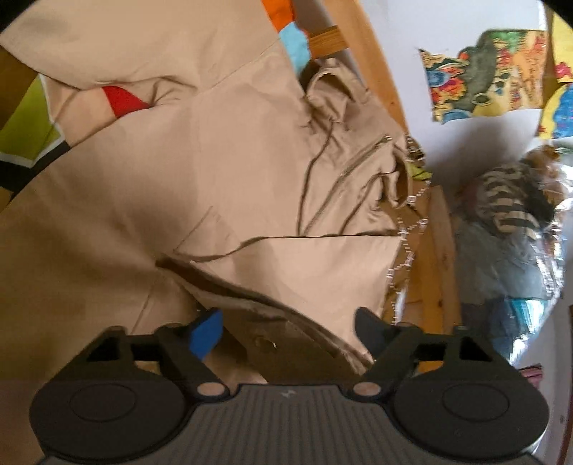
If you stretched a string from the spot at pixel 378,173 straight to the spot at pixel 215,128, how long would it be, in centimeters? 28.9 centimeters
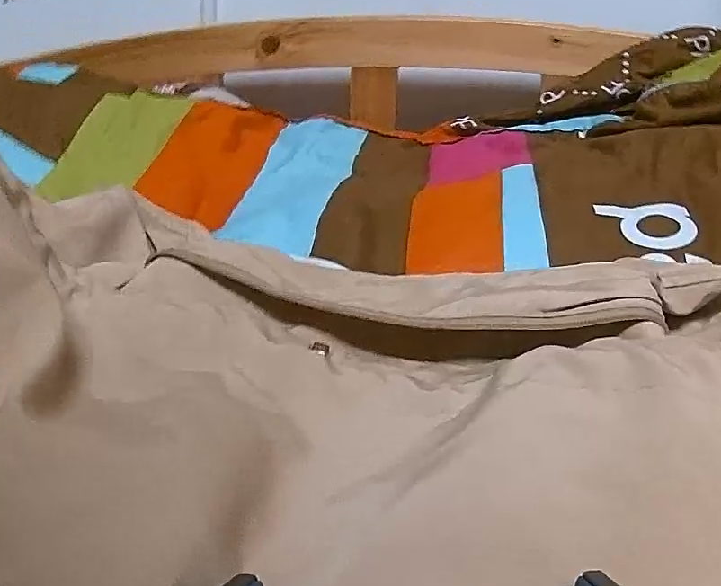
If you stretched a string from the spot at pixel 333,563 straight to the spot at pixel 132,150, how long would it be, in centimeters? 50.6 centimeters
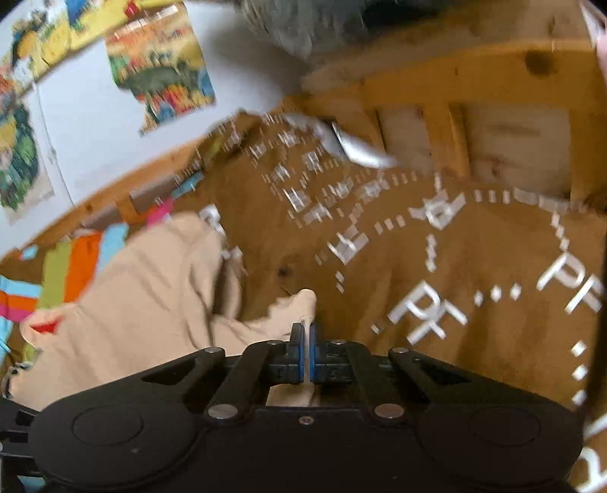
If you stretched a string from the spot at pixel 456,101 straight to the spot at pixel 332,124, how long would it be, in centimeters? 34.0 centimeters
